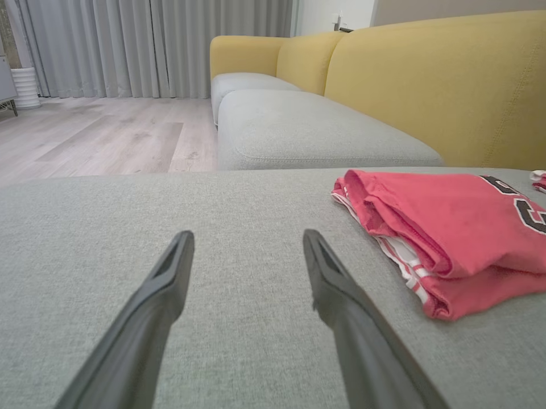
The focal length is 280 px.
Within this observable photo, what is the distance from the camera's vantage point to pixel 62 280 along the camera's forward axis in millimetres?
199

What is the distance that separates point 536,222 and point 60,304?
421 millimetres

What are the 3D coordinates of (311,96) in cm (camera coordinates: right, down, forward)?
(17.9, -50.3, 133.3)

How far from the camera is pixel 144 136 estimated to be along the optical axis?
1.85 metres

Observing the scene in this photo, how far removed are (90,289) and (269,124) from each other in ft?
2.17

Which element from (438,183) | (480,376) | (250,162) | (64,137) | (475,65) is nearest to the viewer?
(480,376)

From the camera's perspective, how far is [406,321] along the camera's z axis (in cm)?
19.8

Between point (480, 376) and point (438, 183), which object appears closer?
point (480, 376)

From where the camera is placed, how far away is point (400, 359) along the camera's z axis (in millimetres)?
57

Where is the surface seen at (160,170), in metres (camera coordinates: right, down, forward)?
(-0.560, -0.170, 1.345)

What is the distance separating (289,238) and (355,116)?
81.7cm

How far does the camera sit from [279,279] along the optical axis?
0.22 metres

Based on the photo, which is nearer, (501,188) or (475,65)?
(501,188)

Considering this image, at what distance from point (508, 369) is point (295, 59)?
2.24m

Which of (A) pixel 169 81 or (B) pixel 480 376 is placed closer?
(B) pixel 480 376

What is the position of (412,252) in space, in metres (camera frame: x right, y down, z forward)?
(0.113, 0.039, 0.233)

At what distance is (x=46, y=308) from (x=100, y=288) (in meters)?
0.04

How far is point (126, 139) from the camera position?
1.76 m

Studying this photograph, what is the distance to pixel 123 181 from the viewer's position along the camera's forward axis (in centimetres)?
38.2

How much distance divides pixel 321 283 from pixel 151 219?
24.5 centimetres

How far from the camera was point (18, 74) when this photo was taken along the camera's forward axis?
2.25m

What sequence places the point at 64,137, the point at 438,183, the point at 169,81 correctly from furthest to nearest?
the point at 169,81 > the point at 64,137 > the point at 438,183

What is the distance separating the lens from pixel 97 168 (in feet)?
4.32
